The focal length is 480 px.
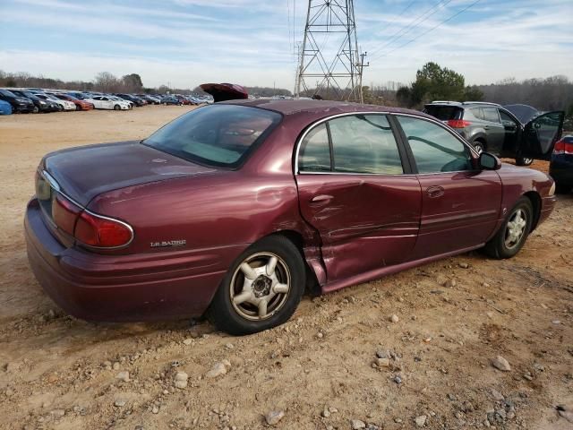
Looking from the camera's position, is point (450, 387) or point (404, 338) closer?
point (450, 387)

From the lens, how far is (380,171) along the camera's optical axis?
348 cm

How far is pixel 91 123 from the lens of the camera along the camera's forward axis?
2641cm

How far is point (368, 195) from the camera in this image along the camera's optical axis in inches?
131

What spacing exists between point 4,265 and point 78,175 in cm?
183

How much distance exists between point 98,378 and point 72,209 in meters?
0.92

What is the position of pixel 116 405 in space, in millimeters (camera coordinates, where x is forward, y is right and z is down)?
(2352, -838, 939)

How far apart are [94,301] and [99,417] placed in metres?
0.56

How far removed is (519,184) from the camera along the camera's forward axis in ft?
14.8

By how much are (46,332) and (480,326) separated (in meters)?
2.89

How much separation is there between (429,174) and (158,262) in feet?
7.42

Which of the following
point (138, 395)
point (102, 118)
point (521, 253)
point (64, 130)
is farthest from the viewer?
point (102, 118)

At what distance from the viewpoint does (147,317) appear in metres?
2.65

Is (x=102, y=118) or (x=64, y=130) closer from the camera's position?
(x=64, y=130)

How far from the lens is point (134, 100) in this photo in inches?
2194

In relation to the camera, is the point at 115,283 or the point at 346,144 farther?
the point at 346,144

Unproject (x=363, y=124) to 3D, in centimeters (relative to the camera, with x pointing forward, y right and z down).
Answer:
(350, 57, -67)

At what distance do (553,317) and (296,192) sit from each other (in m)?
2.19

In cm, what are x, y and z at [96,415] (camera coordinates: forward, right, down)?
(228, -91, 96)

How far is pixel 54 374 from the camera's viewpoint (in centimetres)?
257

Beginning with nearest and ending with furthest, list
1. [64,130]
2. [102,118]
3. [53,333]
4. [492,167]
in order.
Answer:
[53,333] → [492,167] → [64,130] → [102,118]

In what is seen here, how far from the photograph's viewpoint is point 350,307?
353cm

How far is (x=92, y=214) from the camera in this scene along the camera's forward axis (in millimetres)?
2412
